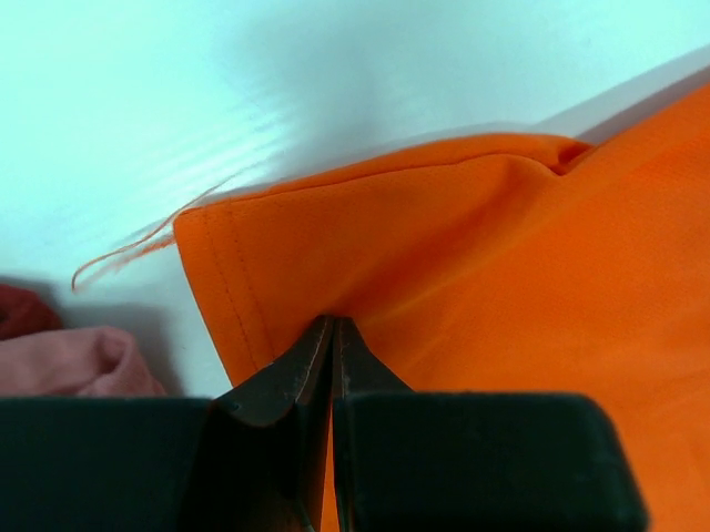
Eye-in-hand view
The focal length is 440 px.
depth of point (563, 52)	0.122 meters
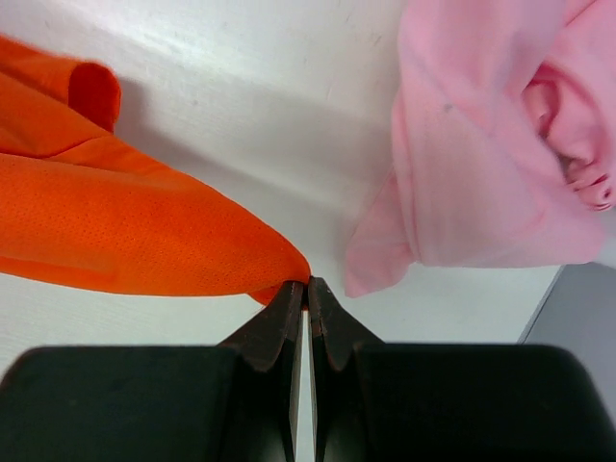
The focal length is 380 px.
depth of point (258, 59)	0.265 meters
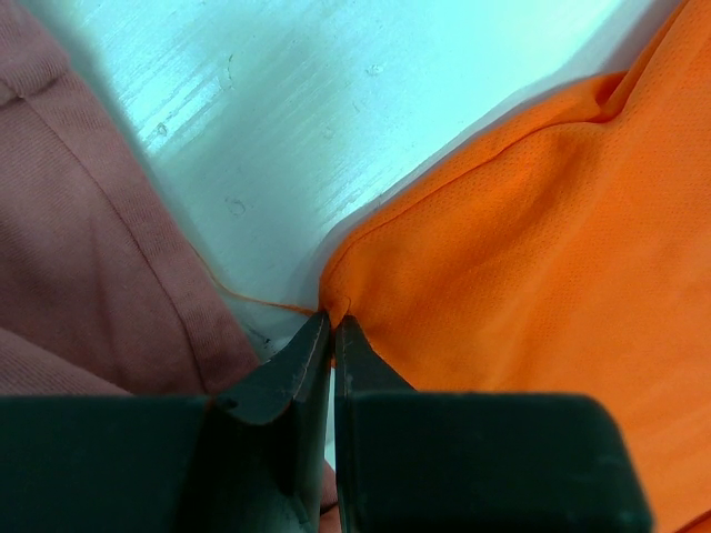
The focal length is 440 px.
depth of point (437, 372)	0.148 meters
